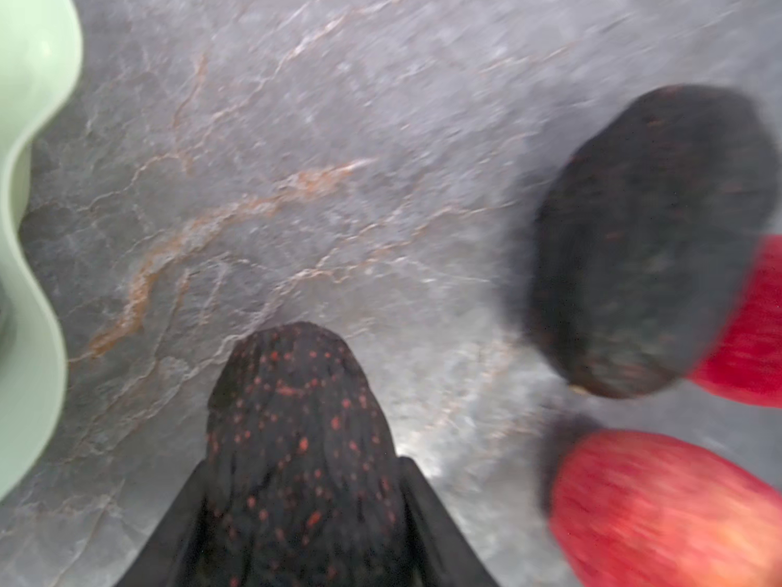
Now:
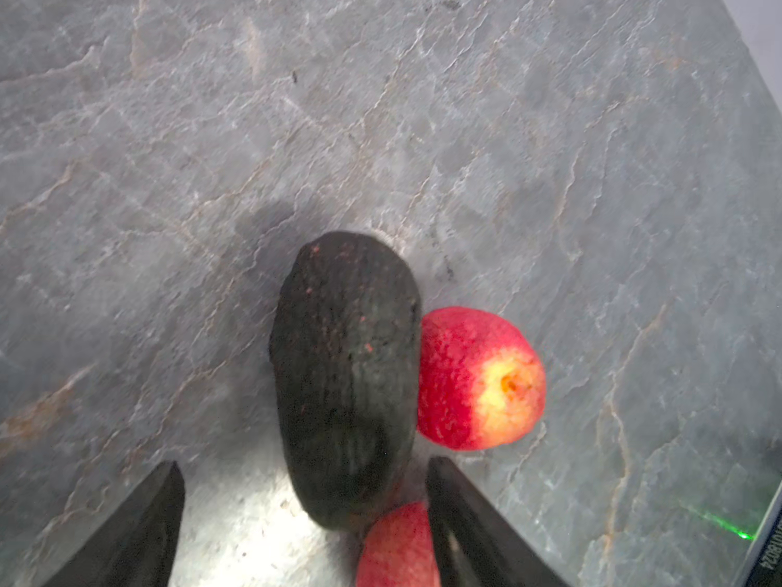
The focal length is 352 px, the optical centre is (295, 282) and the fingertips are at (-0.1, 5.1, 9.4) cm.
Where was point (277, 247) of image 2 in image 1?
[564, 125]
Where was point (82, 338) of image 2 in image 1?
[371, 134]
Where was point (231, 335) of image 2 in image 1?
[496, 188]
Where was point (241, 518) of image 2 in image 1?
[454, 358]
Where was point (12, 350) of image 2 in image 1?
[318, 120]
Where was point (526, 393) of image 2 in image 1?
out of view
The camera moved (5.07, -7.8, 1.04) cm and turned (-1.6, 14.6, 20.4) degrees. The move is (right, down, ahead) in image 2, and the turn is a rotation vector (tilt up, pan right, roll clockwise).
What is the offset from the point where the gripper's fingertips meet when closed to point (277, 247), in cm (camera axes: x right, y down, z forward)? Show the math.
In image 1: (564, 125)
Lens distortion: small
Corrected for the turn = (564, 125) rotated by (1.6, -14.6, -20.4) degrees = (386, 73)
Disparity in y = 73 - 247 = -174 px
Pixels from centre = 73 - 282 = -209 px
Depth = (focal length * move down - pixels from centre * move ahead) / disparity = (352 * (-7.8) - (-209) * 1.04) / (-174) = (-2745.6 - (-217.36)) / (-174) = -2528.24 / (-174) = 14.5 cm
Right of the camera = (x - centre x) * depth / focal length = (277 - 295) * 14.5 / 352 = -0.7 cm
Down from the camera = (y - centre y) * depth / focal length = (247 - 282) * 14.5 / 352 = -1.4 cm
Offset = (right, down, depth) - fingertips = (-0.7, -1.4, 14.5) - (-0.1, 5.1, 9.4) = (-0.6, -6.5, 5.1) cm
Between the fingers? no
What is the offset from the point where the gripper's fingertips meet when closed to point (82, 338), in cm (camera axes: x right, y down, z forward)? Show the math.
In image 1: (371, 134)
Lens distortion: small
Corrected for the turn = (371, 134) rotated by (1.6, -14.6, -20.4) degrees = (224, 121)
Disparity in y = 121 - 338 = -217 px
Pixels from centre = 121 - 282 = -161 px
Depth = (focal length * move down - pixels from centre * move ahead) / disparity = (352 * (-7.8) - (-161) * 1.04) / (-217) = (-2745.6 - (-167.44)) / (-217) = -2578.16 / (-217) = 11.9 cm
Right of the camera = (x - centre x) * depth / focal length = (82 - 295) * 11.9 / 352 = -7.2 cm
Down from the camera = (y - centre y) * depth / focal length = (338 - 282) * 11.9 / 352 = 1.9 cm
Offset = (right, down, depth) - fingertips = (-7.2, 1.9, 11.9) - (-0.1, 5.1, 9.4) = (-7.1, -3.2, 2.5) cm
Between the fingers? no
